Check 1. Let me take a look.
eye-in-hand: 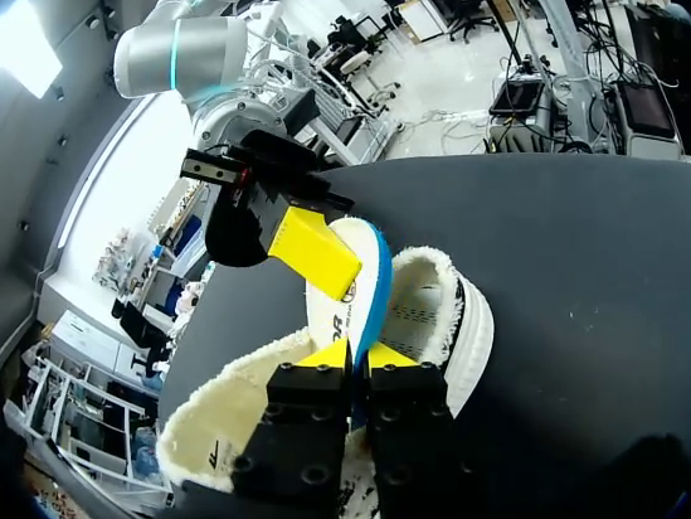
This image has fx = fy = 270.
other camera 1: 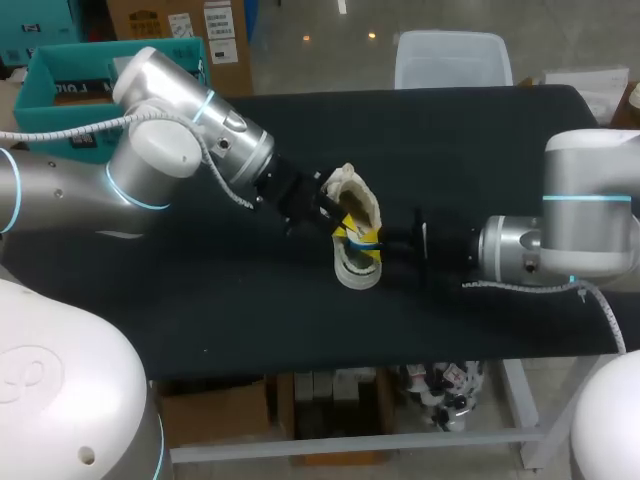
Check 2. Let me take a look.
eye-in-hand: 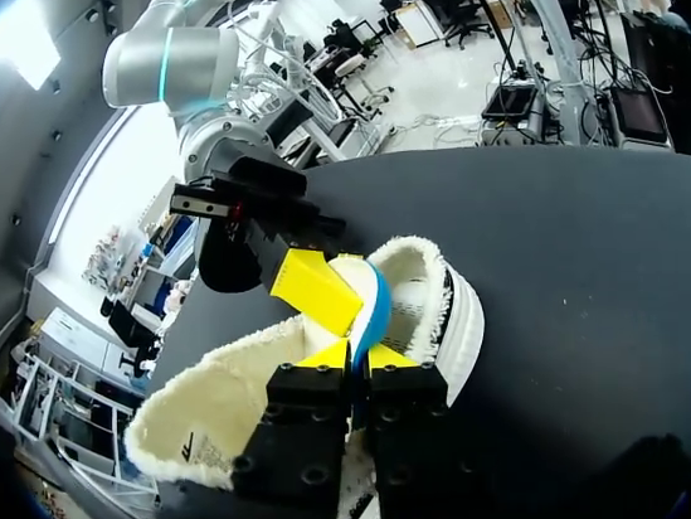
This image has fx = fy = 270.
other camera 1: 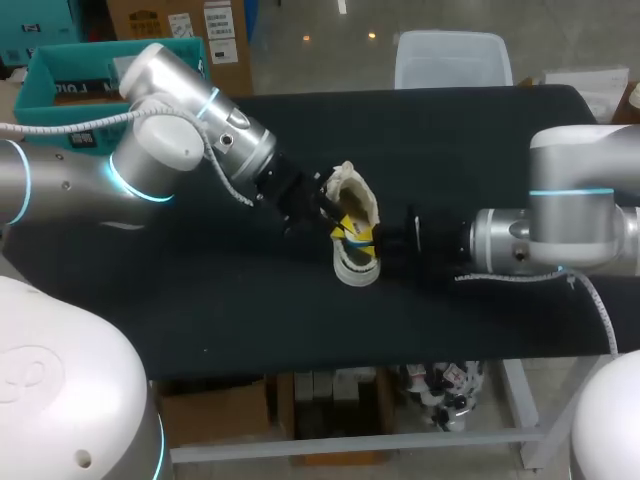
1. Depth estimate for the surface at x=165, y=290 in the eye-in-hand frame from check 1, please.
I'd estimate 362.0 cm.
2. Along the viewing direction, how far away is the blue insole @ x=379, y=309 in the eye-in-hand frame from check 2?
About 10.6 cm from the camera.
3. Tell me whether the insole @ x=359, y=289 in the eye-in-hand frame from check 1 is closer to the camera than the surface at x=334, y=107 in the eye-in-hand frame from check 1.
yes
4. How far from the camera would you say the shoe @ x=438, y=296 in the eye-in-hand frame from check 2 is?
The camera is 10.6 cm from the shoe @ x=438, y=296 in the eye-in-hand frame from check 2.
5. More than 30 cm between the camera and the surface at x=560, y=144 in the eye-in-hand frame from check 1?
yes
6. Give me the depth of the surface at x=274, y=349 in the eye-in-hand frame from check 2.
Maybe 11.7 cm.
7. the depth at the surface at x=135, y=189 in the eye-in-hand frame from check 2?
Somewhere near 314.5 cm.
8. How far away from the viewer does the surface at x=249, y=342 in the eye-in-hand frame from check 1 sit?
Estimated at 31.1 cm.
